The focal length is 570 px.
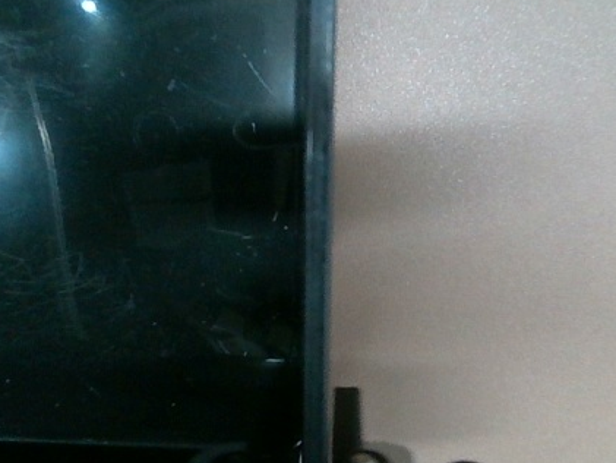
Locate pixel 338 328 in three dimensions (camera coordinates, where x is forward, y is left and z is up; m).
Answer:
(0.184, -0.010, -0.031)

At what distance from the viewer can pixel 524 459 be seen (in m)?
0.187

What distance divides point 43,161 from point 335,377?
11.1 cm

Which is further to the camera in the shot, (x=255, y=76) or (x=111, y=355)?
(x=111, y=355)

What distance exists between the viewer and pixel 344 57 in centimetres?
16.6

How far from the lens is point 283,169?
0.163 metres

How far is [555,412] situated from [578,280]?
0.149ft

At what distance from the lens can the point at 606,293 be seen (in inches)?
6.83

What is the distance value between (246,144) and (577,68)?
10.0cm

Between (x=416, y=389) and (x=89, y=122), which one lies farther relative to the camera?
(x=416, y=389)

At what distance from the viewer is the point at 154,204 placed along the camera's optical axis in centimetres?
16.8

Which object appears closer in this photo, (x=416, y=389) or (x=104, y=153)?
(x=104, y=153)

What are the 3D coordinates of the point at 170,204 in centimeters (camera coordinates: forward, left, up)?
(16.8, 4.0, 0.8)

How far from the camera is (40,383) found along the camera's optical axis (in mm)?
186

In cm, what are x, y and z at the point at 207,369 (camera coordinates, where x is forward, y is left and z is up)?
(17.9, 3.1, -4.3)

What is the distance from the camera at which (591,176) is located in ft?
0.546

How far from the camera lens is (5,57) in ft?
0.527

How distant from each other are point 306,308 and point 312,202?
19mm

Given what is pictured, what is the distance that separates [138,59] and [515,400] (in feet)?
0.514

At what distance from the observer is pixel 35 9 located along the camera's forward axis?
157 mm

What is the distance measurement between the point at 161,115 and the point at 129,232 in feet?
0.119
